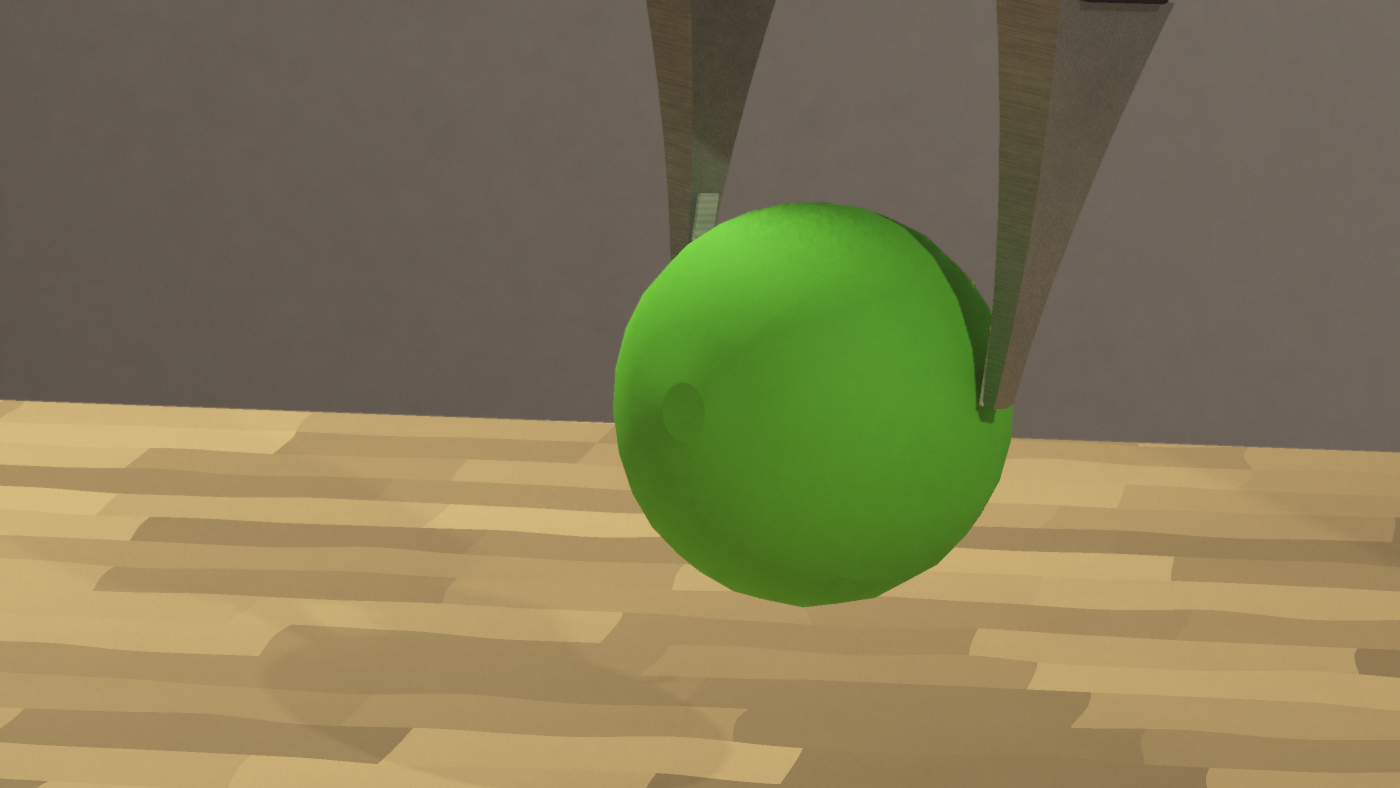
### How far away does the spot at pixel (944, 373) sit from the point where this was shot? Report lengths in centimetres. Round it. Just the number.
88

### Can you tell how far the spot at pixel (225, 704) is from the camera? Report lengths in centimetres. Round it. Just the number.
104

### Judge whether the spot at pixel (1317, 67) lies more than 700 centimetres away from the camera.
No

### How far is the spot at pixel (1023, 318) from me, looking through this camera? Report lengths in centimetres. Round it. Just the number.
88

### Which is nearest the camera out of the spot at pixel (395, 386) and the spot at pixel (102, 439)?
spot at pixel (102, 439)

